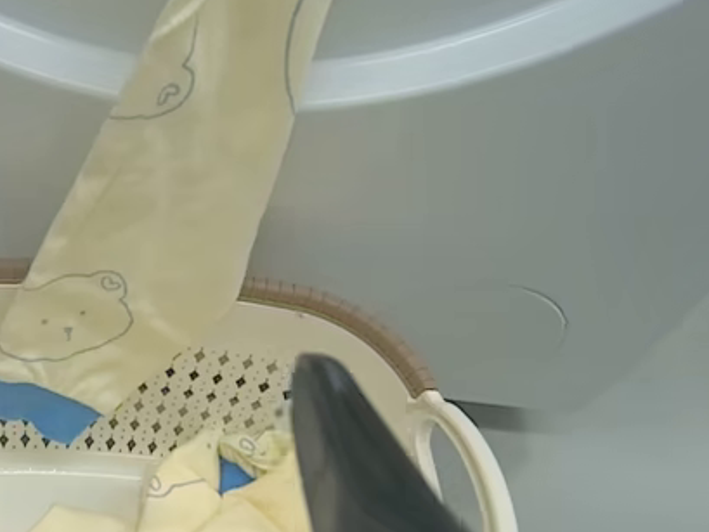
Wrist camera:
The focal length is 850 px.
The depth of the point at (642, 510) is 583 mm.
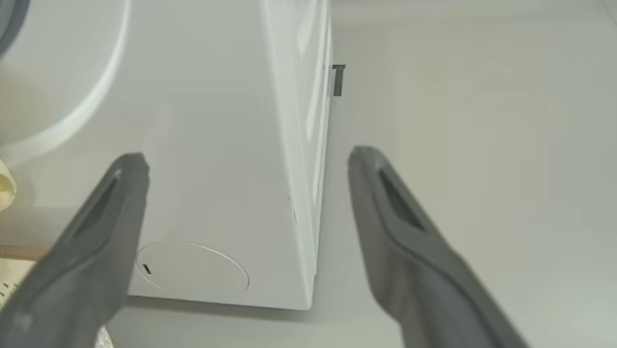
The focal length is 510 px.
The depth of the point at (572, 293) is 553 mm.
